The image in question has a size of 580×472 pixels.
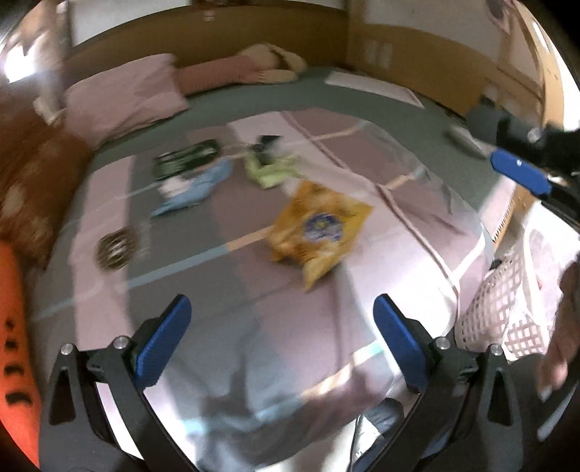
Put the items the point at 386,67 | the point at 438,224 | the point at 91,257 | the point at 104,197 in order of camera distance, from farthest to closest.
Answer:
the point at 386,67 > the point at 104,197 > the point at 438,224 > the point at 91,257

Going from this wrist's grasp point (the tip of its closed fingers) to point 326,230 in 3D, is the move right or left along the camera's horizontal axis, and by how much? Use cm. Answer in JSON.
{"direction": "right", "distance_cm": 4.7}

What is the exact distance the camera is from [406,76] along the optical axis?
0.97 metres

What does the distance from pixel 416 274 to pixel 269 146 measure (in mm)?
290

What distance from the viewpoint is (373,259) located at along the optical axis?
0.27 metres

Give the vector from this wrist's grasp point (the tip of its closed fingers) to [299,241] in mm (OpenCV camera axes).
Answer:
(20, -27, 111)

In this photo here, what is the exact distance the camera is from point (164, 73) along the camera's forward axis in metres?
0.62

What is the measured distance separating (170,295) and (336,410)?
225mm

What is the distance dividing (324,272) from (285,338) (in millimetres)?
83

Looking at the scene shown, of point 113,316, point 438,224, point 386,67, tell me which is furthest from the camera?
point 386,67

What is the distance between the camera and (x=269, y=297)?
0.24 m

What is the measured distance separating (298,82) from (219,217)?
88.0cm

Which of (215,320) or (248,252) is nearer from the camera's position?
(215,320)

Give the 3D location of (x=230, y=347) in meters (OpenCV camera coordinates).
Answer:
(-0.052, 0.115, 0.202)

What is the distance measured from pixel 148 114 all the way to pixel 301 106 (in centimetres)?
50.8

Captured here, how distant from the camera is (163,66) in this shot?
0.62m

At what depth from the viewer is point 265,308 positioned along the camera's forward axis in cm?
23.2

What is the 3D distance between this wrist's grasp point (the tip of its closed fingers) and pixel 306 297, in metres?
0.12

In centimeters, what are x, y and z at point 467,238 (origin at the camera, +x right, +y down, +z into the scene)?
(32.2, 0.8, 28.7)

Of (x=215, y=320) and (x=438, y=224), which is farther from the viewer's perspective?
(x=438, y=224)

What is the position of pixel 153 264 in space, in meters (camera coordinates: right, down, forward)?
(-0.173, 0.042, 0.265)

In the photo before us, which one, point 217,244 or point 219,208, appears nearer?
point 217,244

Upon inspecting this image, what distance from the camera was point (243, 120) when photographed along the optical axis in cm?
54.3

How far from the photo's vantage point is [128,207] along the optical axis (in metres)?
0.34

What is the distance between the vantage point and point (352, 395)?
170 mm

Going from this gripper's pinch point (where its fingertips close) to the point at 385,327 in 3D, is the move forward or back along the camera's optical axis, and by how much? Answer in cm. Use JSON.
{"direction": "back", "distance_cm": 3.8}

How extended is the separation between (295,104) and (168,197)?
53.0 cm
